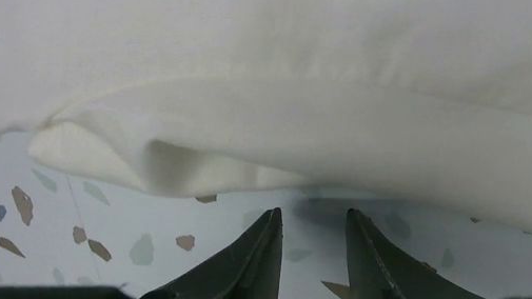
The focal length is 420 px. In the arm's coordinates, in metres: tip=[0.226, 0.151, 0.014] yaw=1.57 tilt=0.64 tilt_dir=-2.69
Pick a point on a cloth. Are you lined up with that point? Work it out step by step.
Cloth: at (448, 59)
Spot straight below the gripper: (319, 213)
Gap right in the picture ~ 0.042 m
Gap up in the picture ~ 0.056 m
Picture right, in the arm's axes = (cos(yaw), sin(yaw)) = (cos(1.57), sin(1.57)) = (0.001, 1.000)
Picture up, in the arm's axes = (-sin(yaw), cos(yaw)) = (-1.000, 0.001)
Move = gap right * picture right + gap up * picture up = 0.042 * (0.001, 1.000) + 0.056 * (-1.000, 0.001) = (-0.056, 0.042) m
New position = tip + move = (0.226, 0.151) + (-0.056, 0.042) = (0.170, 0.193) m
Length of the move = sqrt((-0.056)**2 + 0.042**2) = 0.070 m
Lined up (within 0.02 m)? 0.070 >= 0.02, so no
